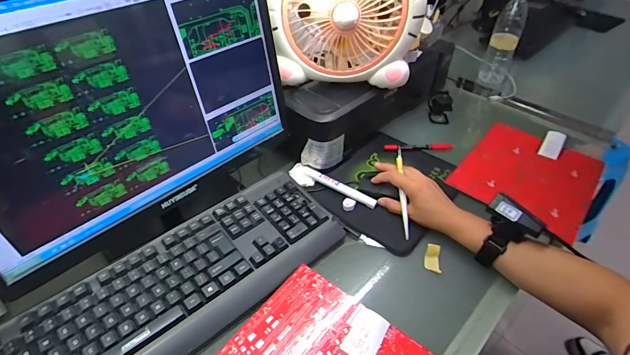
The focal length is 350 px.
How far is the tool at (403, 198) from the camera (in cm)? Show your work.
Edges: (397, 147), (407, 239)
Actual span parallel to the image plane ≈ 15.0 cm
Span in pixels = √((407 − 397)² + (239 − 147)²) = 93 px
Depth = focal length × actual span / span in pixels = 350 × 15.0 / 93 = 56.5 cm
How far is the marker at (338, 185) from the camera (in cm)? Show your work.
Edges: (301, 168), (376, 205)
Actual span parallel to the image plane ≈ 14.4 cm
Span in pixels = √((376 − 301)² + (205 − 168)²) = 84 px
Depth = focal length × actual span / span in pixels = 350 × 14.4 / 84 = 60.0 cm
